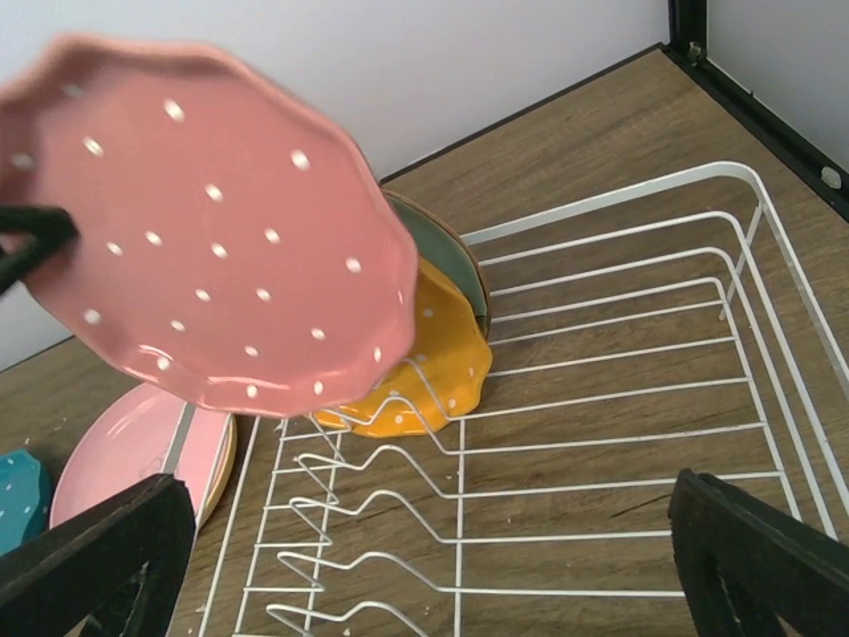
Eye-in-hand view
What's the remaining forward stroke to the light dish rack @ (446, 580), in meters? 0.170
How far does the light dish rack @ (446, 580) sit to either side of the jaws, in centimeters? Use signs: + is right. 1.3
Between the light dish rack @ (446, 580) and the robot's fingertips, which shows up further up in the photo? the robot's fingertips
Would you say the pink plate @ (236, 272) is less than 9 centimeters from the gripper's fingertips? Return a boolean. false
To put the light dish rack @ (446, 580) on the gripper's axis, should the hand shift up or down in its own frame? down
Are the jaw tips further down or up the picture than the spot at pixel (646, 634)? up
